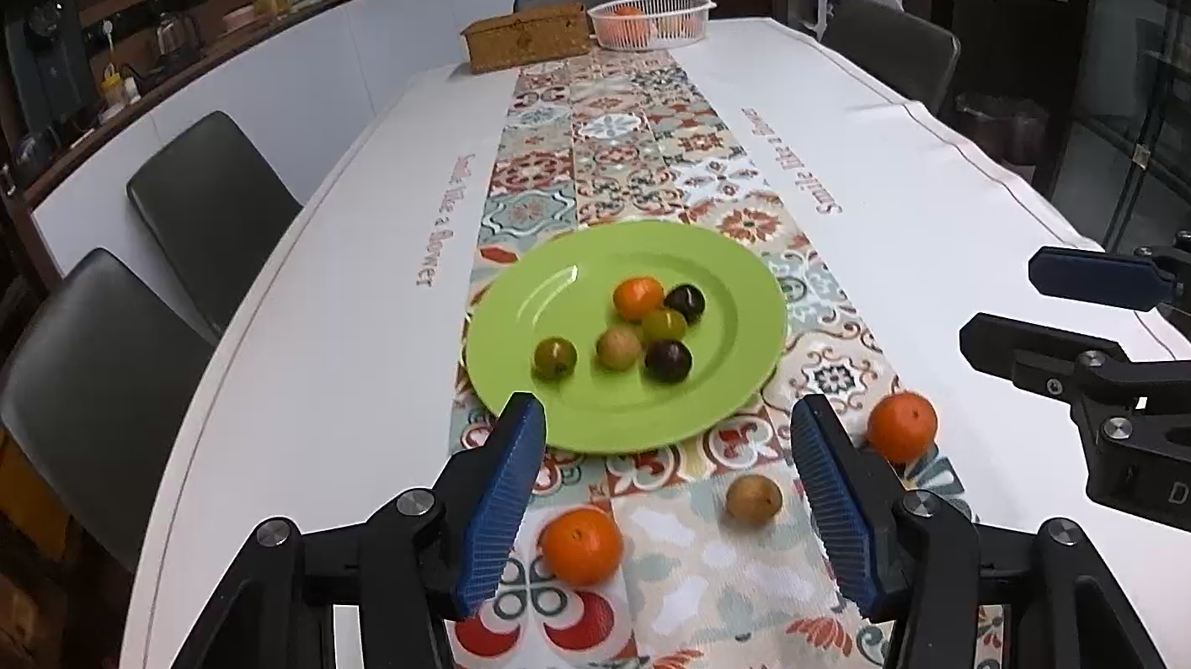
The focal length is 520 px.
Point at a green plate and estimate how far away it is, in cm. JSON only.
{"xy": [558, 289], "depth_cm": 39.6}
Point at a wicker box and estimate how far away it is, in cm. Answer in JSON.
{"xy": [531, 35], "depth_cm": 94.9}
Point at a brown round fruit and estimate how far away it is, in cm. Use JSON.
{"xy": [750, 499], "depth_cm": 23.5}
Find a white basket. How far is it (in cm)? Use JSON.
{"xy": [671, 20], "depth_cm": 91.9}
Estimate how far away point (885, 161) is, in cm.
53.8
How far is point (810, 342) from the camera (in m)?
0.34
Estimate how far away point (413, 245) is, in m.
0.48
